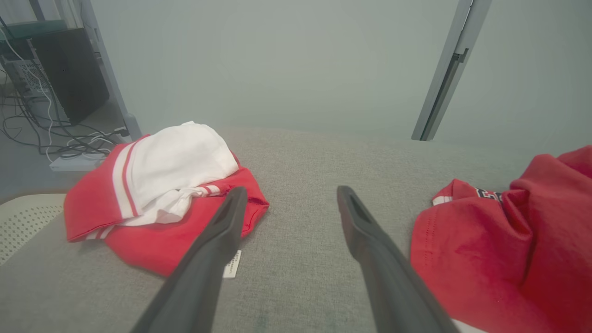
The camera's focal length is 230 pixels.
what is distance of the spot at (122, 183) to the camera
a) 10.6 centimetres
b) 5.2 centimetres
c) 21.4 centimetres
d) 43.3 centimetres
c
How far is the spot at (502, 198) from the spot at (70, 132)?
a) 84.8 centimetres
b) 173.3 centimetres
b
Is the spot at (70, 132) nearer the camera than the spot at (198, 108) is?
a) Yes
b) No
b
